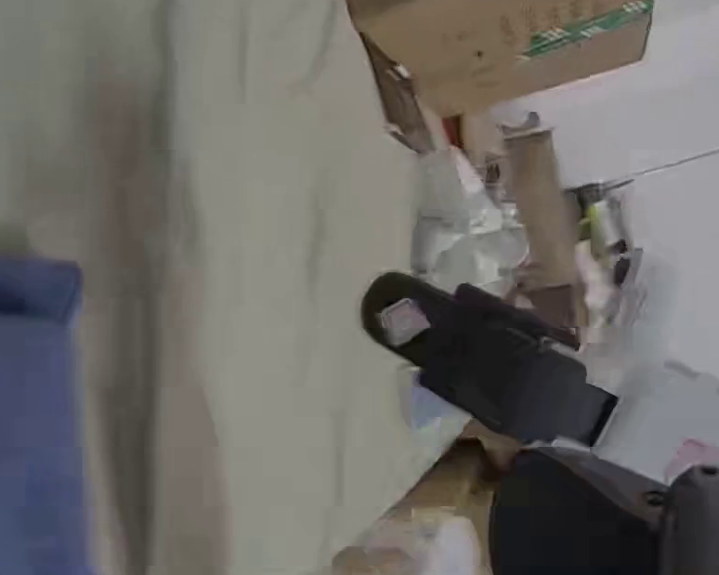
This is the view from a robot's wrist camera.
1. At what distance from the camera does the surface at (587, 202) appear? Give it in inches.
103.0 in
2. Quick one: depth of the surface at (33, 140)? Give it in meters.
0.198 m
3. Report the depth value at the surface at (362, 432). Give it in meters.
0.478 m
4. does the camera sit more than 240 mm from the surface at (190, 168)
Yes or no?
yes
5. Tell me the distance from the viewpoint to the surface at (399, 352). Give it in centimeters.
25.4 cm
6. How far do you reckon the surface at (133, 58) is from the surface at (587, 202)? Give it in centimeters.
271.2 cm
